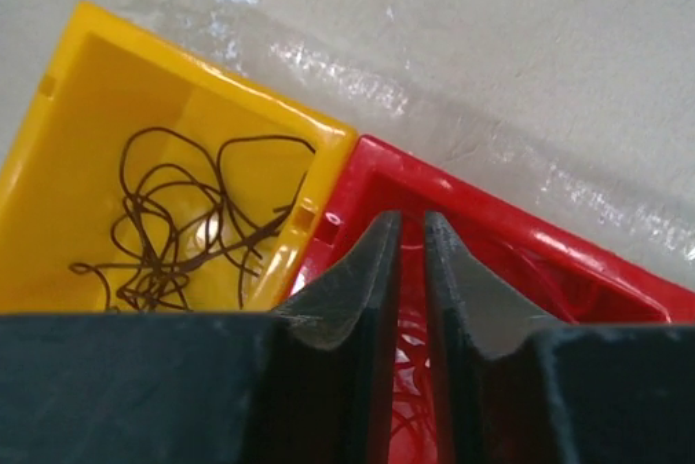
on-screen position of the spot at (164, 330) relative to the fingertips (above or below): Below.
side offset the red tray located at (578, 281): 2in to the right.
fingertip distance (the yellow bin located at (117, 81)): 6in.
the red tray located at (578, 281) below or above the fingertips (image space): Below.
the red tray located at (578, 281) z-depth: 7in.
